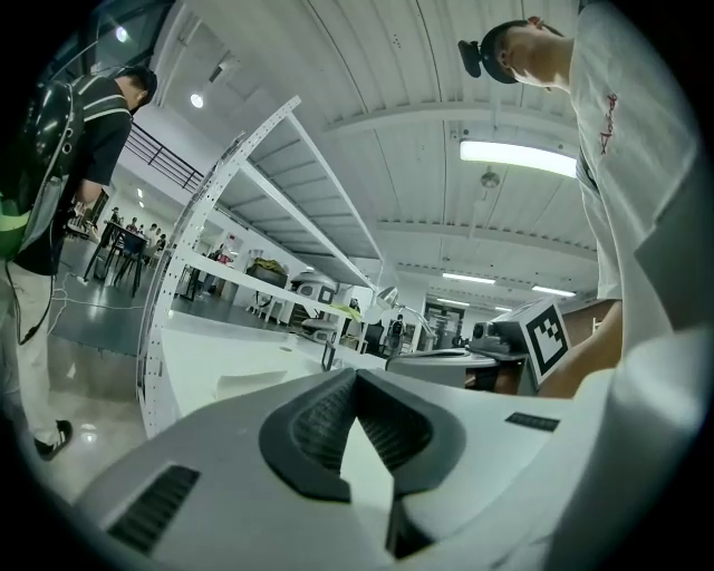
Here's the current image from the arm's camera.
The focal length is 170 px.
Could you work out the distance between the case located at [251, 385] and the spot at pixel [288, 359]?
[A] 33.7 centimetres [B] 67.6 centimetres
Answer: [A] 33.7 centimetres
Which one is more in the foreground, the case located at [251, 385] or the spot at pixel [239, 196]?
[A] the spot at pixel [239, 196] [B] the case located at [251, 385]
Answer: [B] the case located at [251, 385]
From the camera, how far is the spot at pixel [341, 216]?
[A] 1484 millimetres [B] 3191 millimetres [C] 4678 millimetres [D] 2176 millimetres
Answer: [A] 1484 millimetres
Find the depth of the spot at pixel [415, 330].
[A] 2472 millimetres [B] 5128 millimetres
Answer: [B] 5128 millimetres
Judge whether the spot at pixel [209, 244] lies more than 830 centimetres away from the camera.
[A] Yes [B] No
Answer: [B] No
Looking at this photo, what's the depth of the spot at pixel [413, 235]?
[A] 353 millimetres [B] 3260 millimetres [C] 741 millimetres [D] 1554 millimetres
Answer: [B] 3260 millimetres
